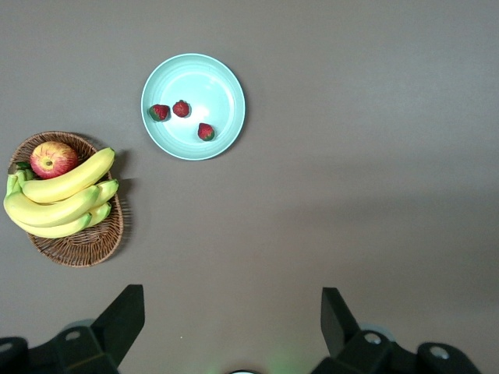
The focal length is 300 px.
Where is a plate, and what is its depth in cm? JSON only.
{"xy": [195, 78], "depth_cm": 58.3}
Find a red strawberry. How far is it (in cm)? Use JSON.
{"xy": [205, 132], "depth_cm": 57.2}
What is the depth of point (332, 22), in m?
0.571
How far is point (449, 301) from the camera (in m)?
0.675
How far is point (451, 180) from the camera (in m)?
0.628
